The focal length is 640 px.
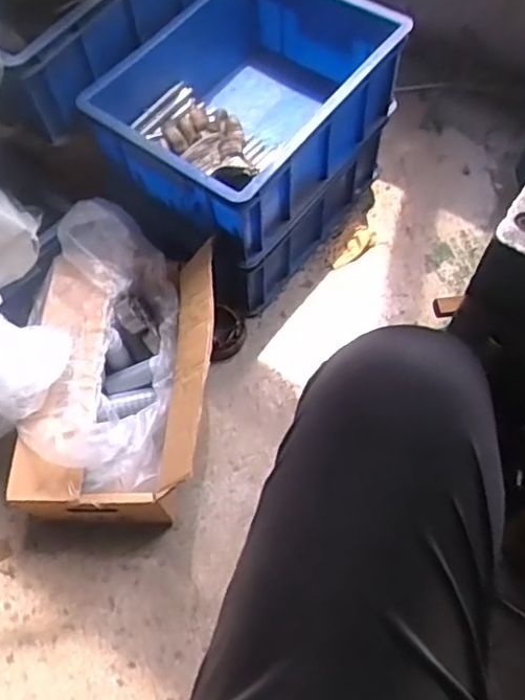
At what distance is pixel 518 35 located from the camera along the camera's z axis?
1.128m

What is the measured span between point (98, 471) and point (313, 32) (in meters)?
0.744

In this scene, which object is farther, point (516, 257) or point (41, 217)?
point (41, 217)

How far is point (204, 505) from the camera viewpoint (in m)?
0.880

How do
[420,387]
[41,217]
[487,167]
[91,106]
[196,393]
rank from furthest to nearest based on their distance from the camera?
[487,167] > [41,217] > [91,106] > [196,393] > [420,387]

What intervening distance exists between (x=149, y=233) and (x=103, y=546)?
46.3 centimetres

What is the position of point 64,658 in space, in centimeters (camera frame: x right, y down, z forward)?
(-25.0, 39.0, 79.7)

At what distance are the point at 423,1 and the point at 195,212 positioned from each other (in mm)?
743

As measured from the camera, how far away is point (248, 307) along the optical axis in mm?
1005

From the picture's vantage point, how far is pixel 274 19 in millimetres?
1048

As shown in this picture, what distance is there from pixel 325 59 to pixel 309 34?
0.046 metres

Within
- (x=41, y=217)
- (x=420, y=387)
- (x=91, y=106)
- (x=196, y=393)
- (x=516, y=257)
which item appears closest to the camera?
(x=420, y=387)

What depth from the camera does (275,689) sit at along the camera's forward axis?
387 millimetres

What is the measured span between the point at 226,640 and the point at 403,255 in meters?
0.781

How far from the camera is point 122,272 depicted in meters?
0.922

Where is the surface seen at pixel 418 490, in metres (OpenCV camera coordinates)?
(0.099, 0.089, 0.403)

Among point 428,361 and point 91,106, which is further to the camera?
point 91,106

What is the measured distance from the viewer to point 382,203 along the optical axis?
3.730 feet

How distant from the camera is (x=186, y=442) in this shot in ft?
2.411

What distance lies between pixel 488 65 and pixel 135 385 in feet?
2.887

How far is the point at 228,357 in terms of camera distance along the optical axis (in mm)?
981

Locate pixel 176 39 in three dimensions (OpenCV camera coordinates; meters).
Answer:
(-0.129, -0.461, 0.968)

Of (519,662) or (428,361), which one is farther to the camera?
(519,662)
